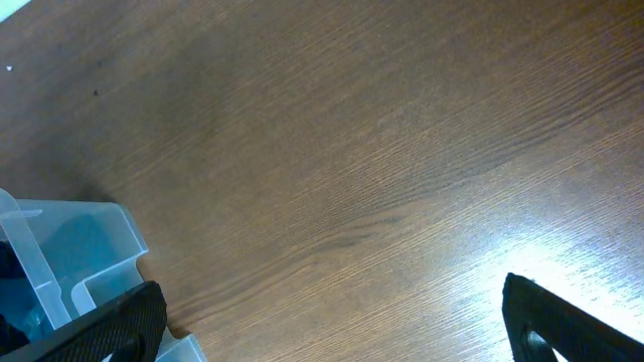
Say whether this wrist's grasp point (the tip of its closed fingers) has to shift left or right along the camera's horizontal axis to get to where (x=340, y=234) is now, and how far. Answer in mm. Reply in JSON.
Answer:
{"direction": "right", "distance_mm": 22}

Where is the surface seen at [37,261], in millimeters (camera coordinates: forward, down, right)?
(238, 60, -207)

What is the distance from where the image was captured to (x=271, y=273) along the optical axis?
1.127ft

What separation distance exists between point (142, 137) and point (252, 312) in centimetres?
22.6

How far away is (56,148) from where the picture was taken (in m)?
0.373

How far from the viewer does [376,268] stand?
1.084 ft

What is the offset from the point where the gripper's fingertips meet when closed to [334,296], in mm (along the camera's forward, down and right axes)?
(241, 85, 16)

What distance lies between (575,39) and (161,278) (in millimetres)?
484

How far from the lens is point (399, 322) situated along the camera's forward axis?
0.328m

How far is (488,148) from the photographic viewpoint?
0.316 metres

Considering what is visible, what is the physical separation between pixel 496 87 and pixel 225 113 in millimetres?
275

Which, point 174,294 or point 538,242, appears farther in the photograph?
point 174,294

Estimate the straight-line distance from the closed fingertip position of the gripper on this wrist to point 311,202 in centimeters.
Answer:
24.4

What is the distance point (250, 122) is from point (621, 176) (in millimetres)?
363

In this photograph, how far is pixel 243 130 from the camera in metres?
0.346

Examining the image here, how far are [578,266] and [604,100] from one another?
0.523ft

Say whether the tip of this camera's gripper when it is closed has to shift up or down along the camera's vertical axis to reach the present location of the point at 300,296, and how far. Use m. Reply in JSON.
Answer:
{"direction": "down", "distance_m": 0.087}

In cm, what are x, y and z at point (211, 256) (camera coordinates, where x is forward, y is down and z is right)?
(35.1, 8.3, -11.6)

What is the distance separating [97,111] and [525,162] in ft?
1.503

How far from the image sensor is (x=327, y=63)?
335mm

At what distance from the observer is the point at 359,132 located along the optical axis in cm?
33.2

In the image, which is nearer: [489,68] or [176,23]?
[489,68]

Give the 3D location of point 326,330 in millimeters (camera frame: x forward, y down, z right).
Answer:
(337, 156, 8)

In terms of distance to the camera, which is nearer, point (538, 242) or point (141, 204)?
point (538, 242)

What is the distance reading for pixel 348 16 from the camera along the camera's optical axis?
0.332 metres
